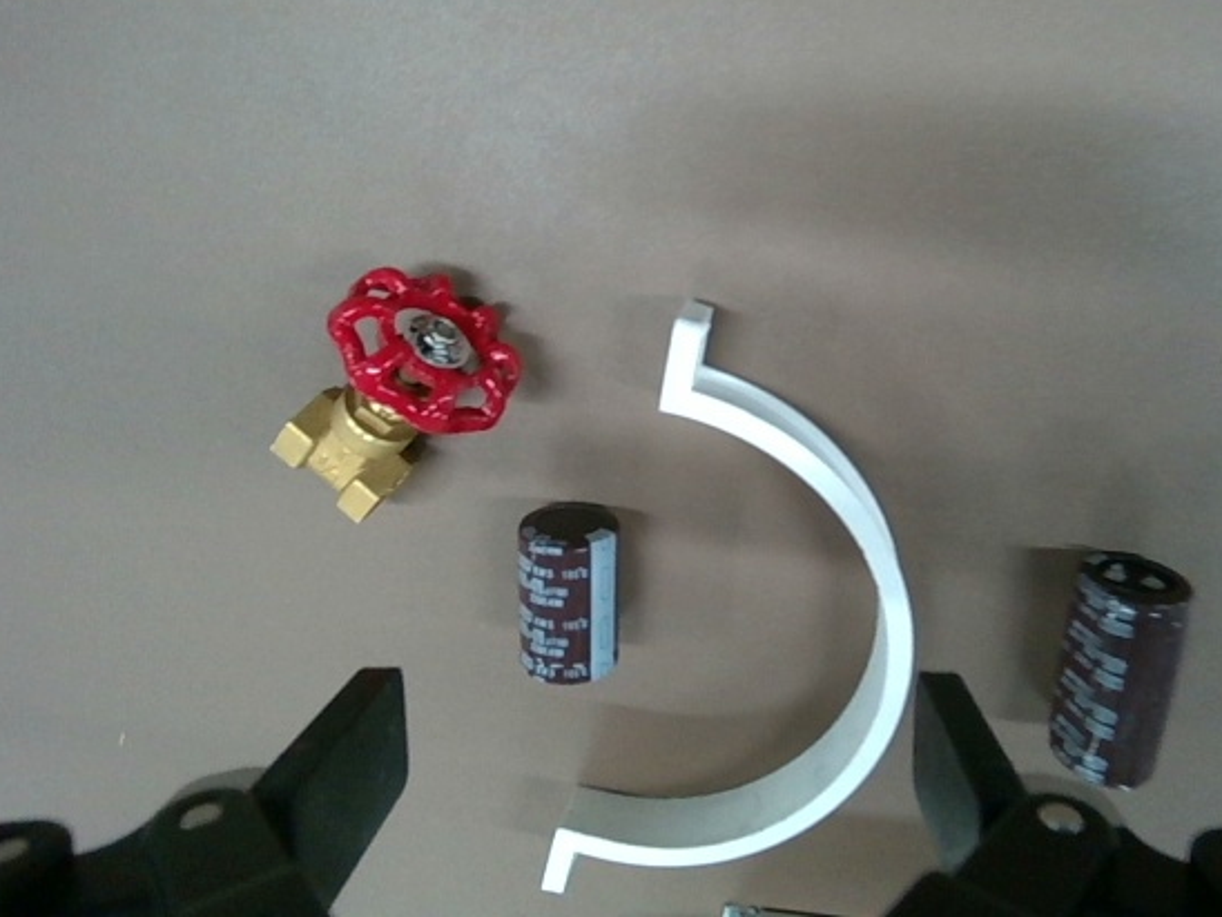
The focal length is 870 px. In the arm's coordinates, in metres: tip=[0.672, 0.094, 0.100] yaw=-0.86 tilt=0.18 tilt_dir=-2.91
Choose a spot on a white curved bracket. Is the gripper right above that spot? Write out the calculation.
White curved bracket: at (658, 833)
Spot straight below the gripper: (708, 511)
Gap right in the image ≈ -0.017 m
Gap up in the image ≈ -0.108 m
Image right, in the arm's axes = (cos(yaw), sin(yaw)) = (cos(-0.86), sin(-0.86)) = (0.652, -0.758)
Image up, in the arm's axes = (-sin(yaw), cos(yaw)) = (0.758, 0.652)
Move = gap right × image right + gap up × image up = -0.017 × (0.652, -0.758) + (-0.108) × (0.758, 0.652) = (-0.093, -0.058) m
New position = tip + move = (0.672, 0.094) + (-0.093, -0.058) = (0.579, 0.036) m
Length of the move = √((-0.093)² + (-0.058)²) = 0.110 m
Lined up (within 0.02 m)? 0.110 ≥ 0.02, so no
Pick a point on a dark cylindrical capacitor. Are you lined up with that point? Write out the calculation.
Dark cylindrical capacitor: at (1120, 654)
Spot straight below the gripper: (708, 511)
Gap right in the image ≈ 0.116 m
Gap up in the image ≈ -0.030 m
Image right, in the arm's axes = (cos(yaw), sin(yaw)) = (cos(-0.86), sin(-0.86)) = (0.652, -0.758)
Image up, in the arm's axes = (-sin(yaw), cos(yaw)) = (0.758, 0.652)
Move = gap right × image right + gap up × image up = 0.116 × (0.652, -0.758) + (-0.030) × (0.758, 0.652) = (0.053, -0.107) m
New position = tip + move = (0.672, 0.094) + (0.053, -0.107) = (0.725, -0.013) m
Length of the move = √(0.053² + (-0.107)²) = 0.119 m
Lined up (within 0.02 m)? 0.119 ≥ 0.02, so no
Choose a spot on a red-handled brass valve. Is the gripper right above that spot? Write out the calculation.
Red-handled brass valve: at (431, 369)
Spot straight below the gripper: (708, 511)
Gap right in the image ≈ -0.065 m
Gap up in the image ≈ 0.053 m
Image right, in the arm's axes = (cos(yaw), sin(yaw)) = (cos(-0.86), sin(-0.86)) = (0.652, -0.758)
Image up, in the arm's axes = (-sin(yaw), cos(yaw)) = (0.758, 0.652)
Move = gap right × image right + gap up × image up = -0.065 × (0.652, -0.758) + 0.053 × (0.758, 0.652) = (-0.002, 0.084) m
New position = tip + move = (0.672, 0.094) + (-0.002, 0.084) = (0.670, 0.178) m
Length of the move = √((-0.002)² + 0.084²) = 0.084 m
Lined up (within 0.02 m)? 0.084 ≥ 0.02, so no
